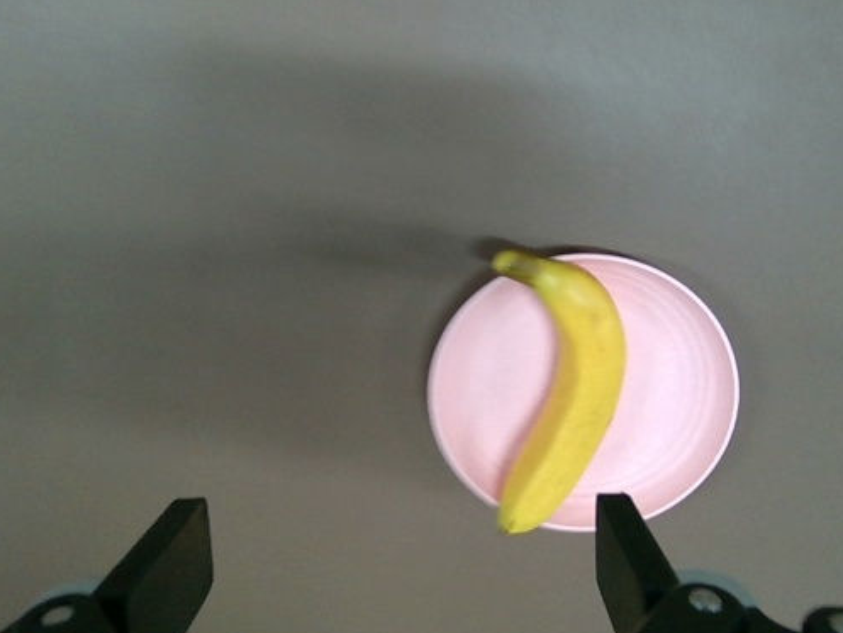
How much lateral travel brings the tool tip in line with the pink plate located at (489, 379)? Use a full sentence.
Compared with the fingertips, the pink plate sits off to the side by 4.2 cm right.

am i left of the banana
Yes

How far ahead of your fingertips is the banana, counting only the way the gripper faces? Use a full sentence.
In the gripper's forward direction, the gap from the tips to the banana measures 24.3 cm.

How far ahead along the tool axis is the pink plate from the TCP? Use a full sentence.
The forward offset of the pink plate from the gripper's fingertips along the gripper's pointing direction is 27.5 cm.

